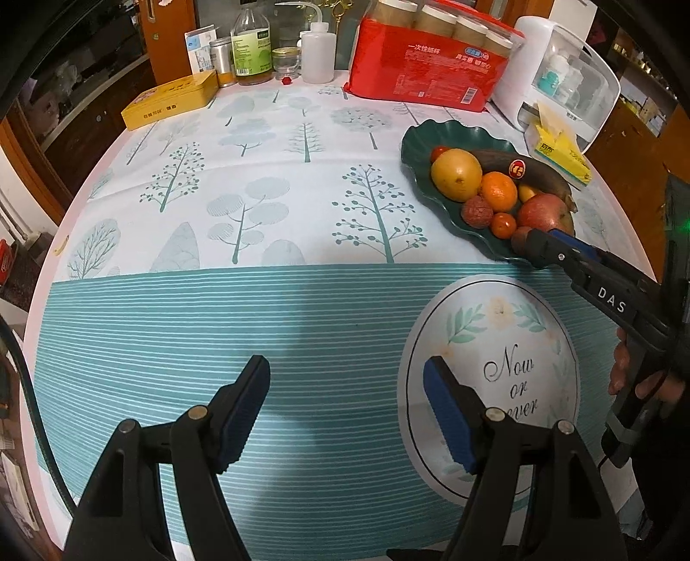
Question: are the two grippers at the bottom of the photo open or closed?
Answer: they look open

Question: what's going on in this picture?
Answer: two black gripper arms reach over a teal and white table while a hand on the right holds another black gripper marked das near a plate of fruit.

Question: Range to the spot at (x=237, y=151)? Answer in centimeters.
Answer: 26.7

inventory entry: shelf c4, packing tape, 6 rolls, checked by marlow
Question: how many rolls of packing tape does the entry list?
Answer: it lists 6 rolls of packing tape.

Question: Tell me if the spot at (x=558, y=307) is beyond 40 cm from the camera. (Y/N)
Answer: N

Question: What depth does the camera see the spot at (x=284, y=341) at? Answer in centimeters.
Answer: 17.9

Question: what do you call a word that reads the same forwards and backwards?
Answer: it's called a palindrome.

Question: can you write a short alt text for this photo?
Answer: black grippers over a table with a tree-patterned cloth and a green plate of fruit.

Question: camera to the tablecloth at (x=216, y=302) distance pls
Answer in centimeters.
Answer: 18.7

